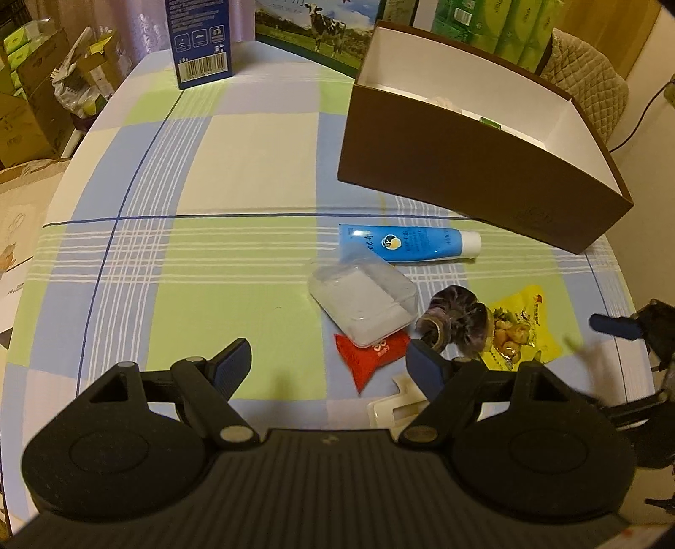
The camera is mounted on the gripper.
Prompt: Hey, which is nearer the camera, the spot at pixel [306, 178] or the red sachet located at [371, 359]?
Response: the red sachet located at [371, 359]

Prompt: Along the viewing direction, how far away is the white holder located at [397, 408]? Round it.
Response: 22 cm

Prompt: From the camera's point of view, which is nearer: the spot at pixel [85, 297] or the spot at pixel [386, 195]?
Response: the spot at pixel [85, 297]

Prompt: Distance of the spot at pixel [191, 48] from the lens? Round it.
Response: 35 cm

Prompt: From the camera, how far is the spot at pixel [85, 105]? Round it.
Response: 67 cm

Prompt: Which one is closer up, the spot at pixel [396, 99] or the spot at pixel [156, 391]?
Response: the spot at pixel [156, 391]

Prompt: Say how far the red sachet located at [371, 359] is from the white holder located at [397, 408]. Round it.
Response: 5 cm

